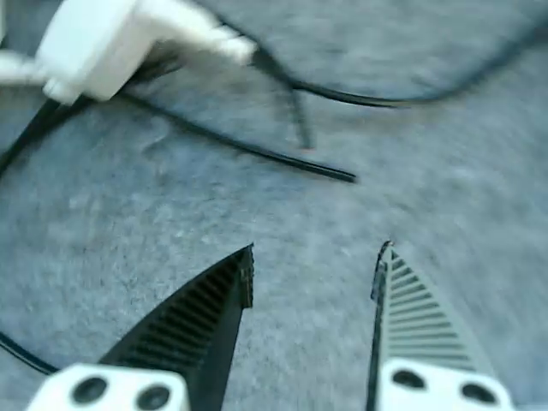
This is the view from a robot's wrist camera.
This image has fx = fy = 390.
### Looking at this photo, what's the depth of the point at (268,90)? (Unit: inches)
I'd say 6.9 inches.

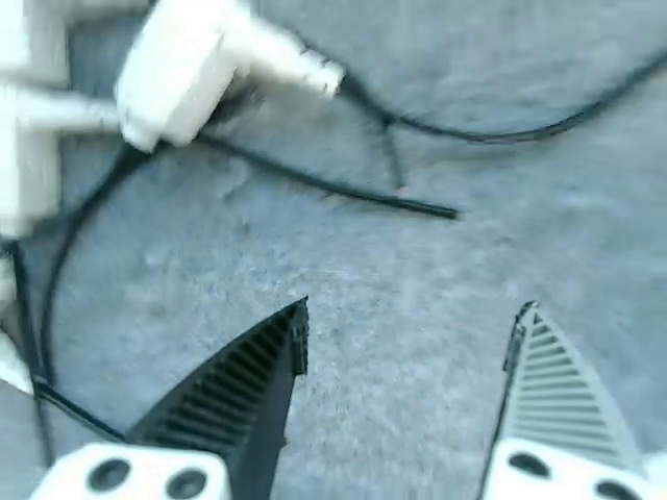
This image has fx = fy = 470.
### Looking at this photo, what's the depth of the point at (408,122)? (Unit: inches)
I'd say 7.5 inches.

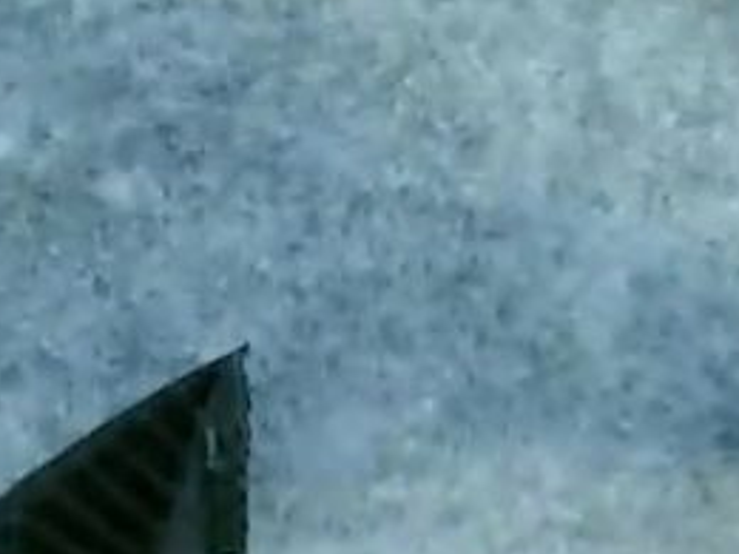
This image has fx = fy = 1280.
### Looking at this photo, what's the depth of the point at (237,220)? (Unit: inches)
I'd say 5.9 inches.

